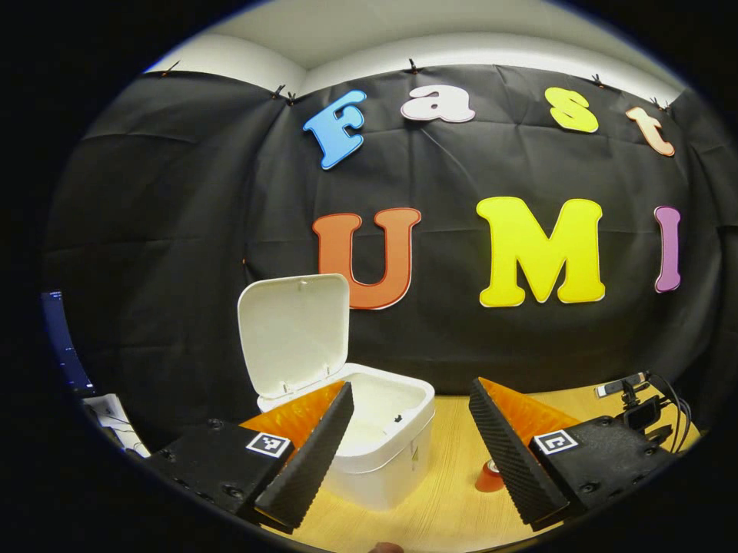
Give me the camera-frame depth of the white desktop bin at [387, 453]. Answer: Approx. 7.7 inches.
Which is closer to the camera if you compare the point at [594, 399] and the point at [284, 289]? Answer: The point at [284, 289].
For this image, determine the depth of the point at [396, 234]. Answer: Approx. 23.5 inches.
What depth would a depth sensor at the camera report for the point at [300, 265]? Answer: Approx. 27.3 inches.
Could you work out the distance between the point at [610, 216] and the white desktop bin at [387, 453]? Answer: Approx. 28.6 inches.
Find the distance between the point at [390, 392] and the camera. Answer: Approx. 14.2 inches.
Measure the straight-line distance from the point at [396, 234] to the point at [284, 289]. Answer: Approx. 14.8 inches.
